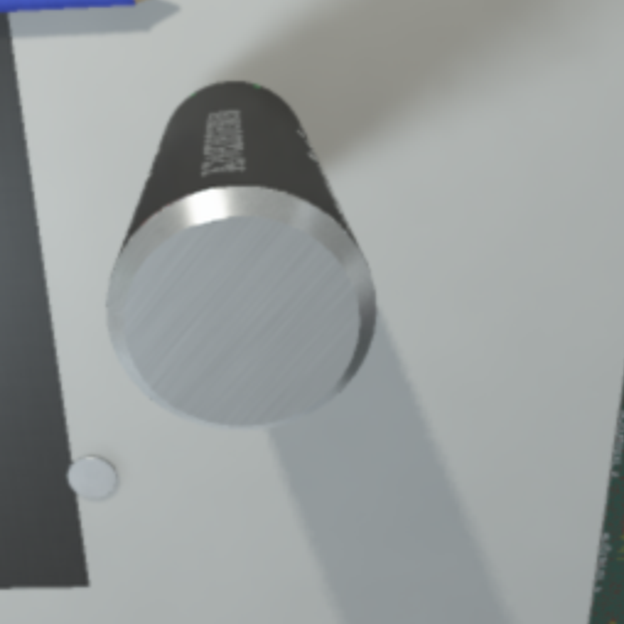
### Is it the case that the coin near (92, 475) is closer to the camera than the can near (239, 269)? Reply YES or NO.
NO

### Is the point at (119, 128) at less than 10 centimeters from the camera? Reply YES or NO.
NO

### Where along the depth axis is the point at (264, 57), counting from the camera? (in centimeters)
23.8 centimeters

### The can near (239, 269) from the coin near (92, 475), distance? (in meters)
0.215 meters

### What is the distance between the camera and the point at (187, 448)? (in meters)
0.312 meters

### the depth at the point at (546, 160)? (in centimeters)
26.9 centimeters

